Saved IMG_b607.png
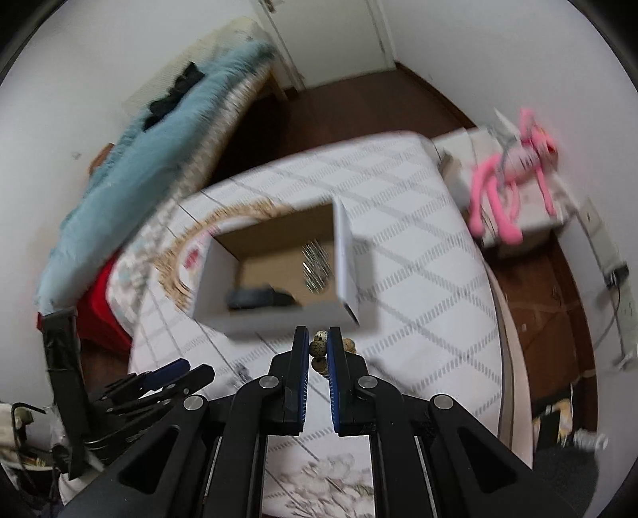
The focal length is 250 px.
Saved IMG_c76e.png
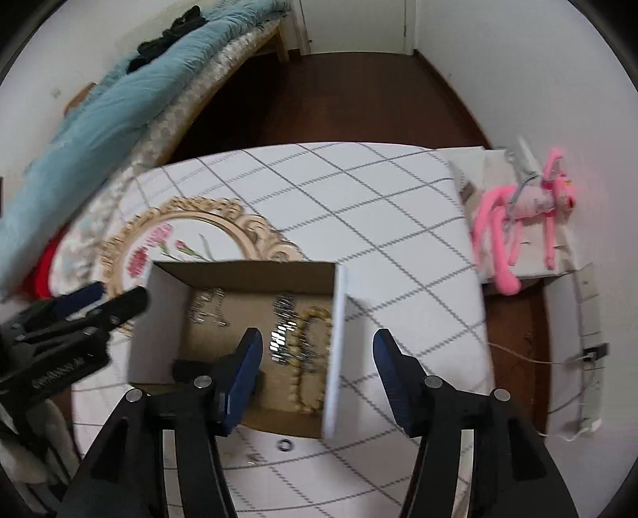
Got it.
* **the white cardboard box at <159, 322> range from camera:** 20.2 centimeters
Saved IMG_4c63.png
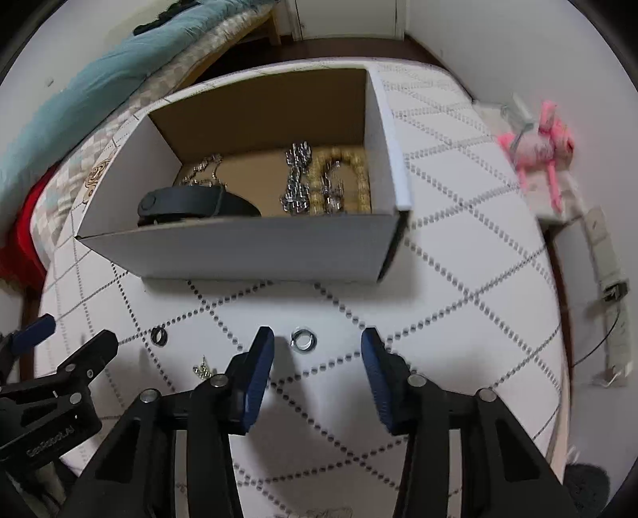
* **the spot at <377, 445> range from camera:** 10.4 centimeters
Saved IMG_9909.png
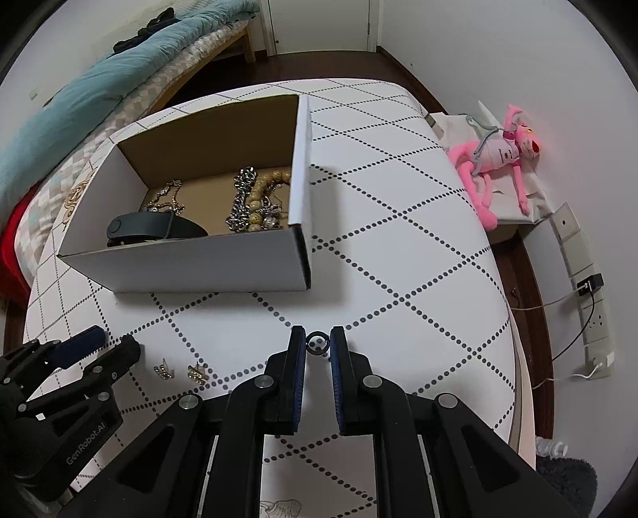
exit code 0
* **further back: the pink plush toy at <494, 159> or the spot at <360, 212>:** the pink plush toy at <494, 159>
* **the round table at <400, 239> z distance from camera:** 16.7 centimeters
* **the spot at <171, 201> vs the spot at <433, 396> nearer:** the spot at <433, 396>
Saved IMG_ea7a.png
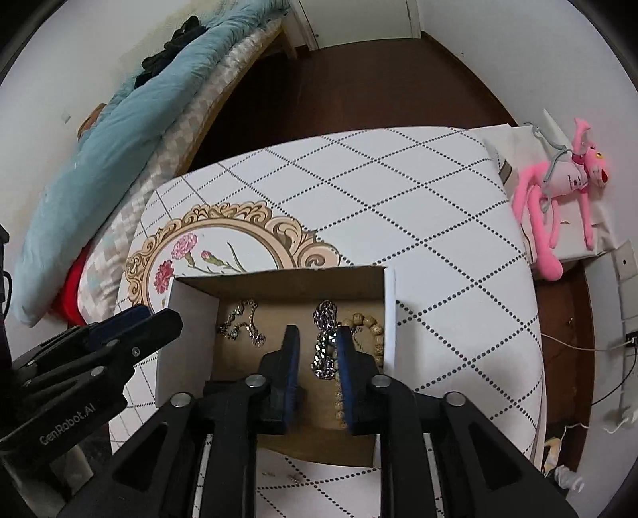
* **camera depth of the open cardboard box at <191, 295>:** 20.6 centimeters
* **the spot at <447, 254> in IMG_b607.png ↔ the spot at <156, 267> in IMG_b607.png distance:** 51.7 centimeters
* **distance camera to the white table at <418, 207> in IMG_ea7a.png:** 21.9 centimeters
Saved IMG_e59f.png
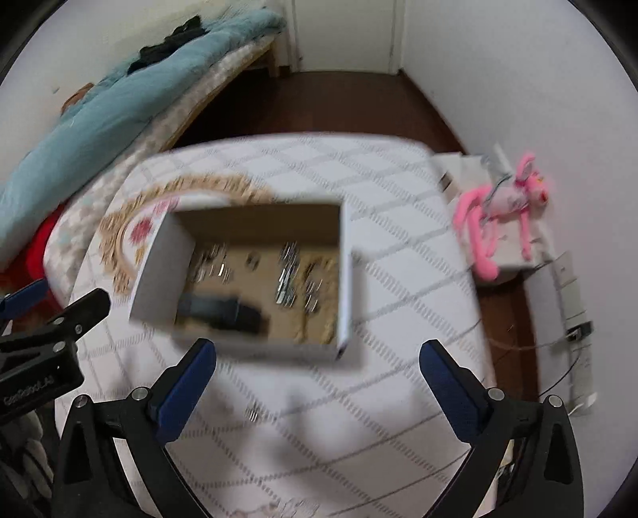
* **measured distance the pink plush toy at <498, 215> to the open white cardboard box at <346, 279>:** 66.6 centimeters
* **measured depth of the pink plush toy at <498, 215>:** 56.0 centimeters
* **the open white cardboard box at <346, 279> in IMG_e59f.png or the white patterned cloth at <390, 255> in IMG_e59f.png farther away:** the white patterned cloth
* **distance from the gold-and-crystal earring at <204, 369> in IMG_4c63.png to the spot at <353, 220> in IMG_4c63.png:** 12.1 centimeters
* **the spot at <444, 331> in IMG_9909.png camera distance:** 13.8 centimeters
